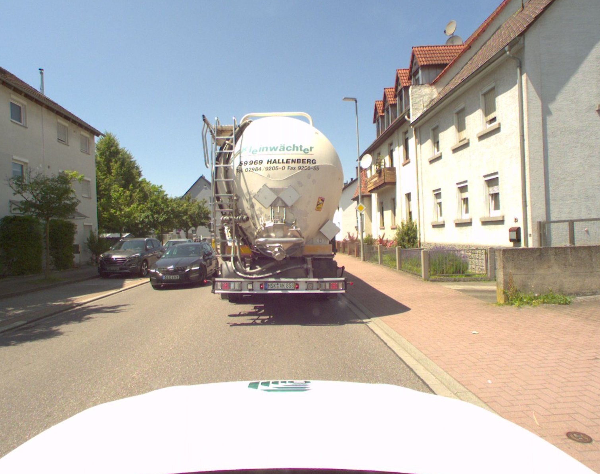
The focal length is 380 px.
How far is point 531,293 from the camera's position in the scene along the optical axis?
25.1ft

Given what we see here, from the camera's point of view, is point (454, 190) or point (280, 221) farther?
point (454, 190)

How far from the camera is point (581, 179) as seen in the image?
37.5 feet

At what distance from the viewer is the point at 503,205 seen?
12.8m

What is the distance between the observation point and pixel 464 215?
15898mm

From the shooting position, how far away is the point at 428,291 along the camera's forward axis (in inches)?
383

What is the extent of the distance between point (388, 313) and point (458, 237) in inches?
388

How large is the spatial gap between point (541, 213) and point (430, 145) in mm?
7853

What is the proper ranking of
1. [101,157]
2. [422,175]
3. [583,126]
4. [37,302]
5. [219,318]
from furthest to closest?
[101,157], [422,175], [583,126], [37,302], [219,318]

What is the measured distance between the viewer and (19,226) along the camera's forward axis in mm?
14856

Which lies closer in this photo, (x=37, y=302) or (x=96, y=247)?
(x=37, y=302)

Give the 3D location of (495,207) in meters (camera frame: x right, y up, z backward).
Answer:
(6.70, 1.00, -13.85)

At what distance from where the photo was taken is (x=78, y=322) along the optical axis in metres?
7.23

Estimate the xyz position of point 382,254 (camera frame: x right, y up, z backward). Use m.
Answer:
(3.45, -0.73, -16.69)

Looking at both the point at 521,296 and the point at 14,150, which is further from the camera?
the point at 14,150

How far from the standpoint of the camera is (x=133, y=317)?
758 centimetres

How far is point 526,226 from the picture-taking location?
11.6 metres

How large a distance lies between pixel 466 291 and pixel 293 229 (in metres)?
5.39

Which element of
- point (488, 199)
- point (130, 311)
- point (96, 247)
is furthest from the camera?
point (96, 247)

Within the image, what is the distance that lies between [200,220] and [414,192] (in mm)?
19852

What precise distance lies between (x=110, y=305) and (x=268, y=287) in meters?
4.96

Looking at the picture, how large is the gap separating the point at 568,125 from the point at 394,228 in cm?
1345

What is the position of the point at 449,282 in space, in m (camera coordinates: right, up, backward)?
(4.21, -1.28, -11.28)
